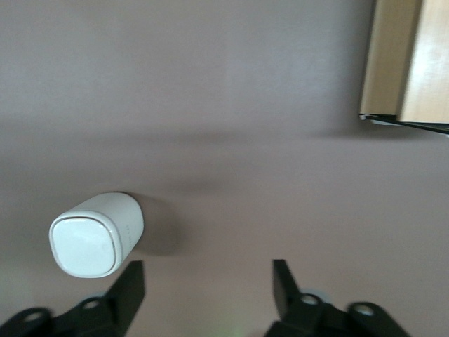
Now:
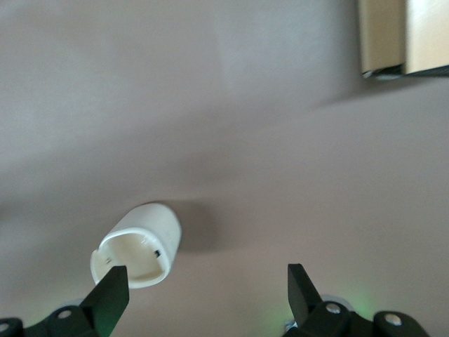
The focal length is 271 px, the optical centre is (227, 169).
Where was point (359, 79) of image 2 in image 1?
[356, 119]
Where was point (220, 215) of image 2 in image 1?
[187, 222]
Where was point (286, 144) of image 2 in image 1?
[270, 166]
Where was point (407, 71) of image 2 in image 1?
[399, 119]
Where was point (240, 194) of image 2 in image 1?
[213, 205]
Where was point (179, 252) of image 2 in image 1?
[135, 249]
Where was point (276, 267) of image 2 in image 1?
[232, 290]
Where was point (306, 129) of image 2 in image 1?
[293, 156]
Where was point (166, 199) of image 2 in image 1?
[136, 193]
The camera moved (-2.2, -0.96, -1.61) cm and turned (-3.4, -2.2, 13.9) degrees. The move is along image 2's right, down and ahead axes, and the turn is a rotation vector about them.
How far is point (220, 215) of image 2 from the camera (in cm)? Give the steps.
Same point in image 1: (187, 222)
Lens distortion: small
Corrected for the turn = (187, 222) rotated by (3.4, 2.2, -13.9) degrees = (210, 212)
Shift in x = 210 − 220 = -10 px
Pixels from centre = 210 − 227 = -17 px
Depth = (focal length × move right − pixels from centre × move ahead) / shift = (271 × (-2.2) − (-17) × (-1.61)) / (-10) = (-596.2 − 27.37) / (-10) = -623.57 / (-10) = 62.4 cm
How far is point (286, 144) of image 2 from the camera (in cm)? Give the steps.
Same point in image 1: (270, 166)
Lens distortion: small
Corrected for the turn = (270, 166) rotated by (3.4, 2.2, -13.9) degrees = (277, 138)
Shift in x = 277 − 286 = -9 px, too small to triangulate
Estimated depth ≈ 55.8 cm
